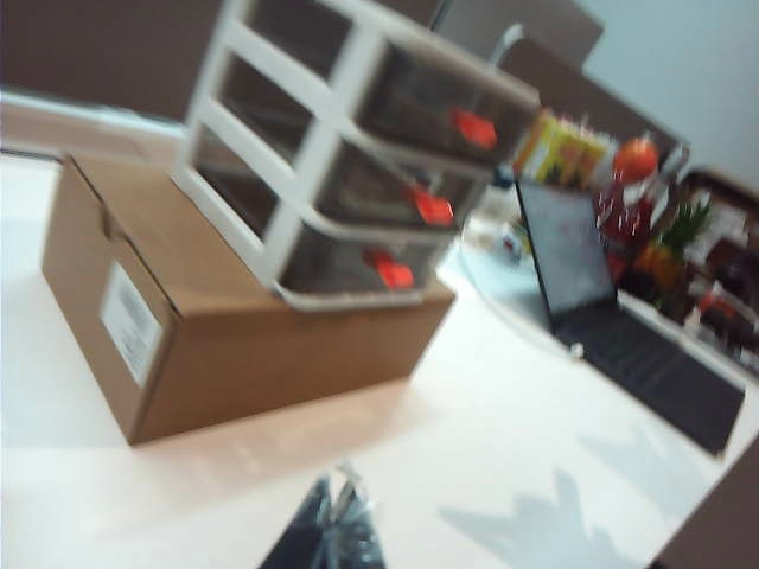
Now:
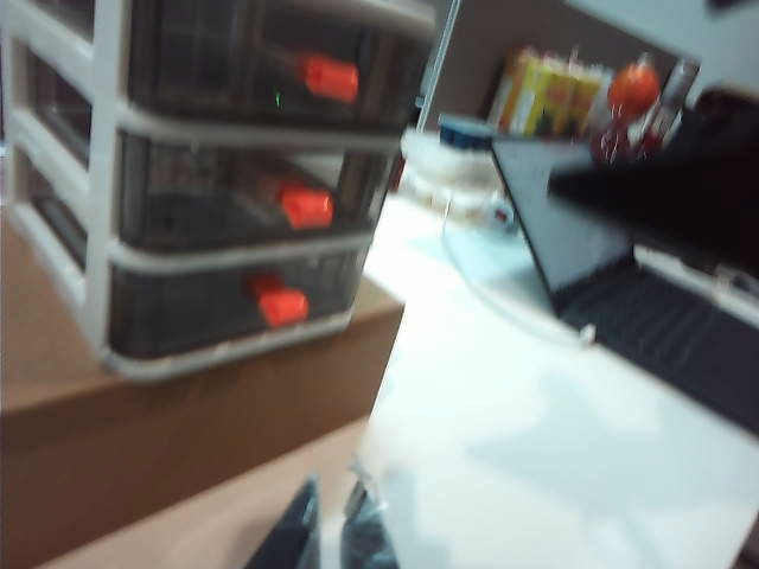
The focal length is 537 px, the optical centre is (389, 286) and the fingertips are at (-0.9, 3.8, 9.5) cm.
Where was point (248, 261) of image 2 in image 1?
[385, 238]
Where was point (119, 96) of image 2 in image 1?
[346, 118]
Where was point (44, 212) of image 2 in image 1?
[208, 180]
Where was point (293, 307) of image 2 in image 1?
[404, 276]
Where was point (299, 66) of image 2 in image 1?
[453, 117]
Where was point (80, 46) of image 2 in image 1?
[310, 77]
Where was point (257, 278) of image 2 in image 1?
[376, 252]
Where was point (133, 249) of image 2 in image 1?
[320, 215]
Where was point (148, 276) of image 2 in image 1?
[326, 235]
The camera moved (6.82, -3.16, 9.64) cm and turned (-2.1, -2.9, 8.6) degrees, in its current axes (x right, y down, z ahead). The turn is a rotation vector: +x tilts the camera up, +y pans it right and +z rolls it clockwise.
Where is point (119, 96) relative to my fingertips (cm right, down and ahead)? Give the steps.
In image 1: (346, 118)
Lens distortion: small
Corrected for the turn = (346, 118) rotated by (2.1, 2.9, -8.6) degrees = (347, 103)
Parallax in x = 347 − 119 = 228 px
Pixels from centre = 347 − 389 = -42 px
Depth = (focal length × move right − pixels from centre × move ahead) / parallax = (537 × 6.82 − (-42) × 9.64) / 228 = (3662.34 − (-404.88)) / 228 = 4067.22 / 228 = 17.8 cm
Right of the camera = (x − centre x) × depth / focal length = (119 − 389) × 17.8 / 537 = -8.9 cm
Down from the camera = (y − centre y) × depth / focal length = (96 − 286) × 17.8 / 537 = -6.3 cm
From the fingertips = (right, down, depth) − fingertips = (-8.9, -6.3, 17.8) − (-0.9, 3.8, 9.5) = (-8.0, -10.1, 8.3) cm
Between the fingers? no
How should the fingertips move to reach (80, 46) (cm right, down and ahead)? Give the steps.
In image 1: (310, 77)
Lens distortion: small
Corrected for the turn = (310, 77) rotated by (2.1, 2.9, -8.6) degrees = (305, 68)
Parallax in x = 305 − 80 = 225 px
Pixels from centre = 305 − 389 = -84 px
Depth = (focal length × move right − pixels from centre × move ahead) / parallax = (537 × 6.82 − (-84) × 9.64) / 225 = (3662.34 − (-809.76)) / 225 = 4472.1 / 225 = 19.9 cm
Right of the camera = (x − centre x) × depth / focal length = (80 − 389) × 19.9 / 537 = -11.5 cm
Down from the camera = (y − centre y) × depth / focal length = (46 − 286) × 19.9 / 537 = -8.9 cm
From the fingertips = (right, down, depth) − fingertips = (-11.5, -8.9, 19.9) − (-0.9, 3.8, 9.5) = (-10.6, -12.7, 10.4) cm
Between the fingers? no
